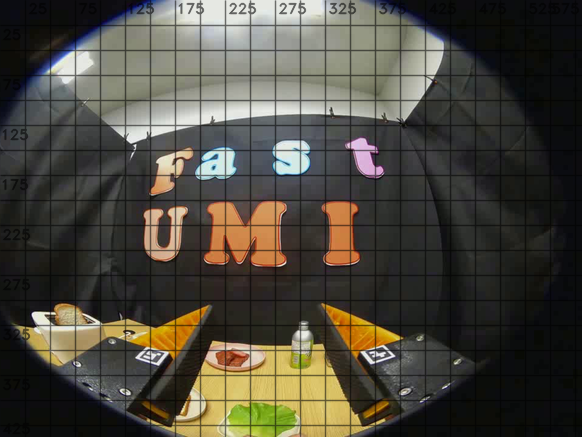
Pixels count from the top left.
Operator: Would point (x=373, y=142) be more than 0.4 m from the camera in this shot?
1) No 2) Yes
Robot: 2)
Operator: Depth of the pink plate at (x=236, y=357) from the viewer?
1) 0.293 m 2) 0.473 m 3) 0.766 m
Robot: 2)
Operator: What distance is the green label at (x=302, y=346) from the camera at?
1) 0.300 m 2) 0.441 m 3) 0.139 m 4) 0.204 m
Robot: 2)
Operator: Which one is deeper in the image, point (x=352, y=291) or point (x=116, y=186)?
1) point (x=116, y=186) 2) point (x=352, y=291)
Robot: 1)
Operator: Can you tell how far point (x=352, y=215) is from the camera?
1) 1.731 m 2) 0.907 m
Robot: 2)
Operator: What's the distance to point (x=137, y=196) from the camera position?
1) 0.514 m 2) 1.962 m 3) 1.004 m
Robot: 3)
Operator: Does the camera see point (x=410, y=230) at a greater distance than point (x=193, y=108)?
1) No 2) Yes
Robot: 1)
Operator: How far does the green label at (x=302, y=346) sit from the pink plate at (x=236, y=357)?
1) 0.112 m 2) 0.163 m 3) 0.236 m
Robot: 3)
